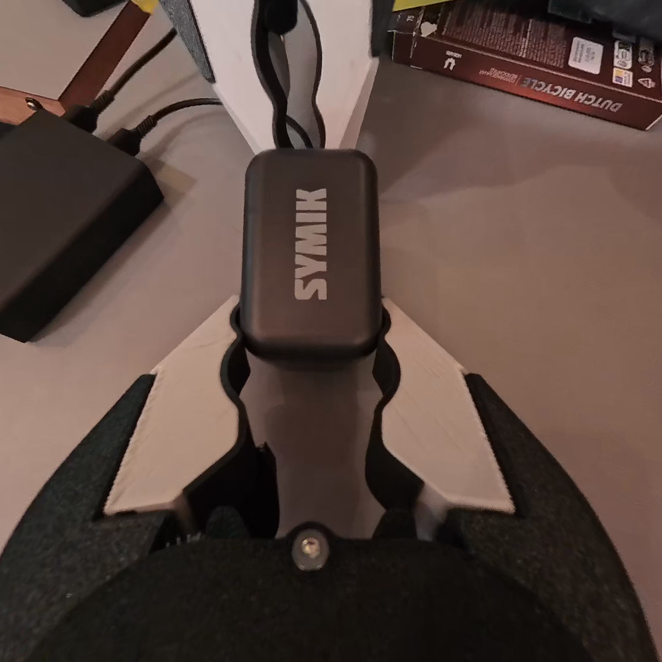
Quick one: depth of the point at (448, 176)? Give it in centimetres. Approximately 20.9 cm.
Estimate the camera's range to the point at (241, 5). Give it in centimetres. Looks like 11.4 cm.
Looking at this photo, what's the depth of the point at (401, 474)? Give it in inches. The point at (401, 474) sits about 2.7 in away.
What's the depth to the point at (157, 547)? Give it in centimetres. It's roughly 5.4 cm from the lens.
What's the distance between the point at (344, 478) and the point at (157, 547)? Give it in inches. Somewhere around 4.0 in.
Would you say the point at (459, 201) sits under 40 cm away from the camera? yep
